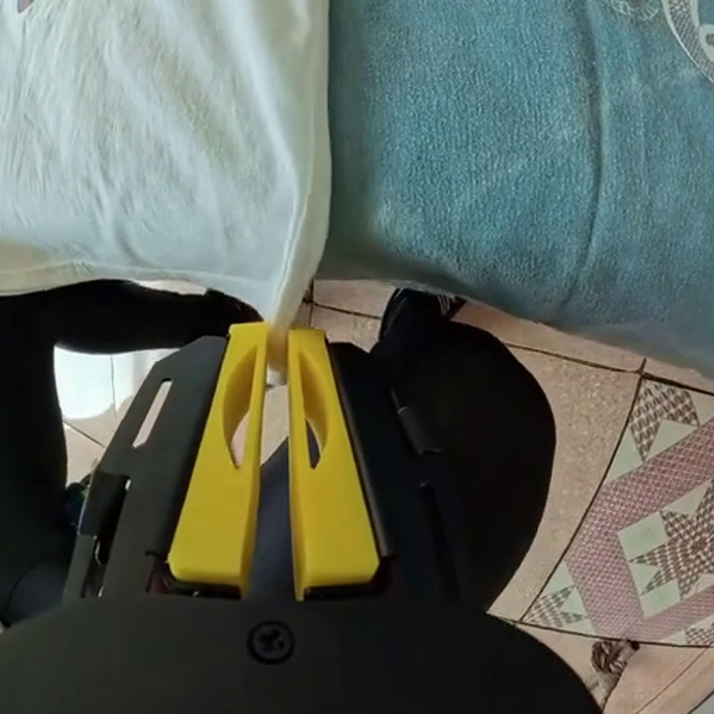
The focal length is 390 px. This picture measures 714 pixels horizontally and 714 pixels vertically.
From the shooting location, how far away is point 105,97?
0.543 ft

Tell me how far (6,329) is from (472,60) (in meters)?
0.45

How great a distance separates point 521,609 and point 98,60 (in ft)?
3.46

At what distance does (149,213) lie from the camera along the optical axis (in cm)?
18.0

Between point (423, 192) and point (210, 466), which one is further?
point (423, 192)

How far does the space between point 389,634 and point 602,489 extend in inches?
30.07

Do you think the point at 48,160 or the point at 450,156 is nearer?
the point at 450,156

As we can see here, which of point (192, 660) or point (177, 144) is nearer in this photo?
point (192, 660)

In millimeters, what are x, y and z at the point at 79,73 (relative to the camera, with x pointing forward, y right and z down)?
(168, -171, -187)

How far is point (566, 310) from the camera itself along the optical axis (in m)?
0.15

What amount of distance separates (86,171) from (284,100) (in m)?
0.15

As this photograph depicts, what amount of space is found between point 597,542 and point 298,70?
2.811 ft

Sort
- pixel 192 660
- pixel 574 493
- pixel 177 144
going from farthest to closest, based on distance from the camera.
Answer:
1. pixel 574 493
2. pixel 177 144
3. pixel 192 660

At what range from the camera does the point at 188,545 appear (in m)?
0.06

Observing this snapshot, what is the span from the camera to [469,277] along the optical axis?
0.502 feet

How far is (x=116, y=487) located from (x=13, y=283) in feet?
1.15

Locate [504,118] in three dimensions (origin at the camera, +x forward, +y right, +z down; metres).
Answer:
(0.117, 0.054, -0.080)

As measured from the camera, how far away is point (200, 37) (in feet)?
0.45

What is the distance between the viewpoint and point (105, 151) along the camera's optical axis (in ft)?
0.57

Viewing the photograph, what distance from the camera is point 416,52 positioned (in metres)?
0.12

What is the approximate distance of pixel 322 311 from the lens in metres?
0.73

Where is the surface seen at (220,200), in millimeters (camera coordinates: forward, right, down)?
(160, -60, -71)

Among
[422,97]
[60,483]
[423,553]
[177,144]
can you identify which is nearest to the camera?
[423,553]
